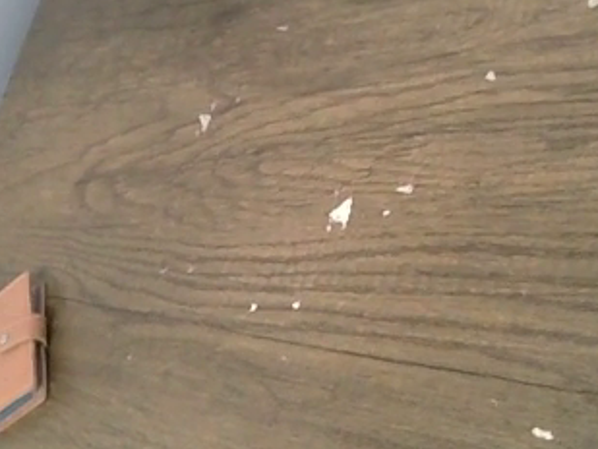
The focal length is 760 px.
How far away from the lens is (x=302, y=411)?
40.3cm

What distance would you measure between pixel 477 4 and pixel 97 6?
0.437 m

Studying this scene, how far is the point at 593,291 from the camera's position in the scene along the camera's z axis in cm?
32.6

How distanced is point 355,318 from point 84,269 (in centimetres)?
26.5

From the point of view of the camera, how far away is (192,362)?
0.469 m

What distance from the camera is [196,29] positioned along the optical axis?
23.62 inches

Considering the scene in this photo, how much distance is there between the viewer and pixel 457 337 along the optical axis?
36.0cm

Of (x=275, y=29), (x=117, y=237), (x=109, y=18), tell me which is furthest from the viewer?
(x=109, y=18)

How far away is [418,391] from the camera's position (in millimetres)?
362

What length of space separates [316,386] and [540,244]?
13.9 centimetres

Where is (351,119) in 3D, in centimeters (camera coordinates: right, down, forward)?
(3.2, -6.4, 45.6)

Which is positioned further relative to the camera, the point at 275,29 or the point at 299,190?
the point at 275,29

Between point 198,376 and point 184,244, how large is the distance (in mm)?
96

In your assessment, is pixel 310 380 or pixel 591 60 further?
pixel 310 380

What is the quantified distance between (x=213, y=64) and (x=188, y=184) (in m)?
0.099

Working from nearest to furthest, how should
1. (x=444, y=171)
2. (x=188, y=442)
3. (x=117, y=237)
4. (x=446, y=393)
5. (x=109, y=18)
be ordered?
(x=446, y=393), (x=444, y=171), (x=188, y=442), (x=117, y=237), (x=109, y=18)

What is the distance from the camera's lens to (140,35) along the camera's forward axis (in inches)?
25.88

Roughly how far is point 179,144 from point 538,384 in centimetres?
32.9

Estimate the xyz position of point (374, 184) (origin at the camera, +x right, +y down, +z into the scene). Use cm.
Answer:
(4.2, -2.2, 42.6)

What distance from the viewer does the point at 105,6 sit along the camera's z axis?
2.361 feet

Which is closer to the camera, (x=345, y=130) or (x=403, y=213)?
(x=403, y=213)

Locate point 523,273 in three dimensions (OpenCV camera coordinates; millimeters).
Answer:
(104, 23, 350)

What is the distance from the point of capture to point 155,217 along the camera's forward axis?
21.48 inches
